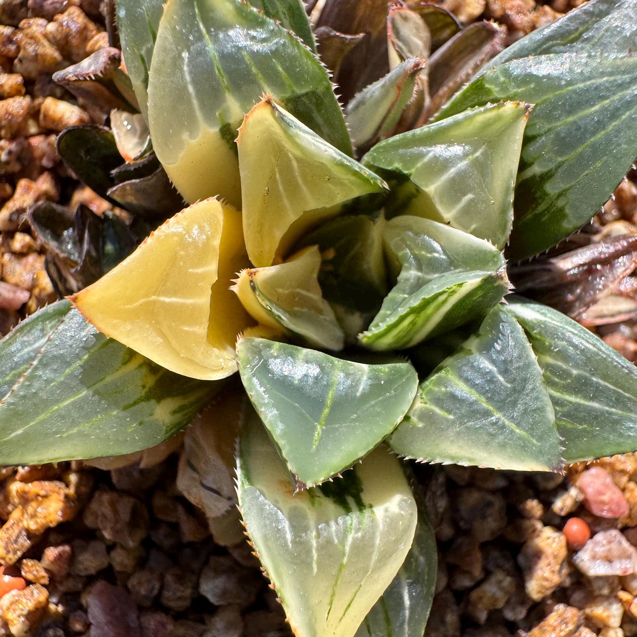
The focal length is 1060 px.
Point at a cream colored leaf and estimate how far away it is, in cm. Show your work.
Location: (177, 293)
Edges: (141, 353), (229, 206)
Size in the image = √((229 − 141)² + (353 − 206)²) = 171 px
Physical size ≈ 2.0 cm
Depth = focal length × physical size ÷ size in the image = 1060 × 2.0 ÷ 171 = 12.4 cm
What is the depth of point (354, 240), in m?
0.139
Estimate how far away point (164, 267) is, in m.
0.122
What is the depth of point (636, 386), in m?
0.135
